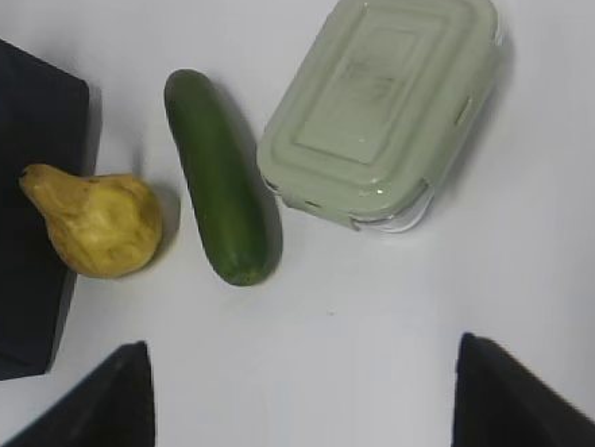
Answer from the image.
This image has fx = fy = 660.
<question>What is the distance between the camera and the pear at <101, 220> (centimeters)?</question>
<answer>39.3 cm</answer>
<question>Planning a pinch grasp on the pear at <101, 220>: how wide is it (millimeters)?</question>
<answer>81 mm</answer>
